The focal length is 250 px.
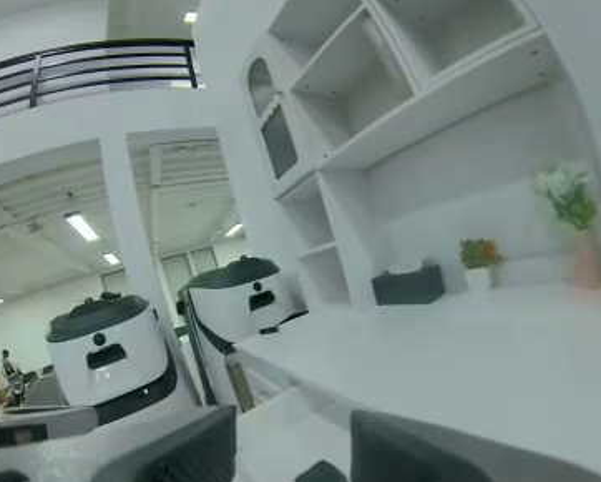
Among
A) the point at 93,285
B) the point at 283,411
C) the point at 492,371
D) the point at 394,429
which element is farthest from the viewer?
the point at 93,285

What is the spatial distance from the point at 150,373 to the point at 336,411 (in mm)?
856

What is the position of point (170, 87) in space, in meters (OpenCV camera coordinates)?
(-1.233, -1.541, 2.180)

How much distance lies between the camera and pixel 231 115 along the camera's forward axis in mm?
1833

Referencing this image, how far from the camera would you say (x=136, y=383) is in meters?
0.824

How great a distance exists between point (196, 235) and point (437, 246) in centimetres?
423.9

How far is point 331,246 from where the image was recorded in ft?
2.813

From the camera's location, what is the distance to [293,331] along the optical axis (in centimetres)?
80.2

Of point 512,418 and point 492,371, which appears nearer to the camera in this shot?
point 512,418

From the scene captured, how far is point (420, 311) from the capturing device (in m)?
0.643

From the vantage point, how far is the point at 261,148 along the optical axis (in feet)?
3.542

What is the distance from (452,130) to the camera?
0.690 m

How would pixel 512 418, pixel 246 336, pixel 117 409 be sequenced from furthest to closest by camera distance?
1. pixel 246 336
2. pixel 117 409
3. pixel 512 418

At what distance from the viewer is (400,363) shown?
394 mm

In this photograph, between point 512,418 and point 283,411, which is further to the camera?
point 283,411

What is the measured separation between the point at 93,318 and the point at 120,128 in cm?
158.9

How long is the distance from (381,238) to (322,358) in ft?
1.848

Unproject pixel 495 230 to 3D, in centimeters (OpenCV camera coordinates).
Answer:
(56.1, -5.2, 63.2)

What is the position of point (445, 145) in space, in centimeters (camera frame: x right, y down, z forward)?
(44.2, -30.8, 71.7)

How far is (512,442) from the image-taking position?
14.0 cm

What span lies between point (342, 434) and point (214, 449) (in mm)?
460

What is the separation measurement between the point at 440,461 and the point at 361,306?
806mm
